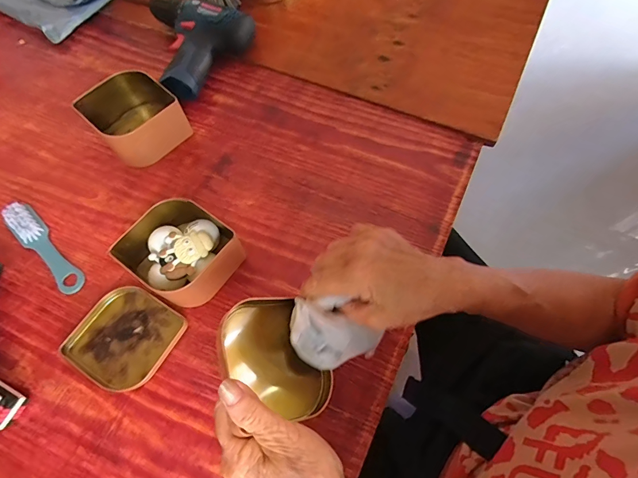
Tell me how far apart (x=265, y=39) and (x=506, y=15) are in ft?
1.205

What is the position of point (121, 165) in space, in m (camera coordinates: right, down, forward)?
(-0.262, -0.097, 0.502)

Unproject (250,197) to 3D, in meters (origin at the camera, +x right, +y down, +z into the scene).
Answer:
(-0.085, -0.052, 0.476)

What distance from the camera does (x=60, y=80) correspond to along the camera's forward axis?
565mm

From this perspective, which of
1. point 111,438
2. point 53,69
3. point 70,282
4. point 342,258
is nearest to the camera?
point 342,258

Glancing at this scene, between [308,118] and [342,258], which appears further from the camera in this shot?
[308,118]

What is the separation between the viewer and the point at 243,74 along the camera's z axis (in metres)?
0.552

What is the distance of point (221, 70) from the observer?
21.98 inches

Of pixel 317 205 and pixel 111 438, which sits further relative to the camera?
pixel 317 205

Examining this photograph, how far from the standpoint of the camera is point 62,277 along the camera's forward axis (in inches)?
17.54

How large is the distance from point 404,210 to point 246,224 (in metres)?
0.194

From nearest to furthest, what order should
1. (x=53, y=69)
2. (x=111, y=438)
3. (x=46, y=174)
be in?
1. (x=111, y=438)
2. (x=46, y=174)
3. (x=53, y=69)

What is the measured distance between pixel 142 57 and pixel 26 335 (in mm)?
412

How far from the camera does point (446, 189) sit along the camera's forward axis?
18.66 inches

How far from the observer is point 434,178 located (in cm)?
48.0

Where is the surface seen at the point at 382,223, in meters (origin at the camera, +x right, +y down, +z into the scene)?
(0.077, -0.019, 0.458)

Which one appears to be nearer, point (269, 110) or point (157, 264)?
point (157, 264)

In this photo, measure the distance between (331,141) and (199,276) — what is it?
0.246m

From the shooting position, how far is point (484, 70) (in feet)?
1.722

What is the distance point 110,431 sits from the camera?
37.8cm

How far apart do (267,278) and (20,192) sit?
348mm

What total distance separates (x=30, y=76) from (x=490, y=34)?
26.81 inches

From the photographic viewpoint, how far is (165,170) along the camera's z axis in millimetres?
497
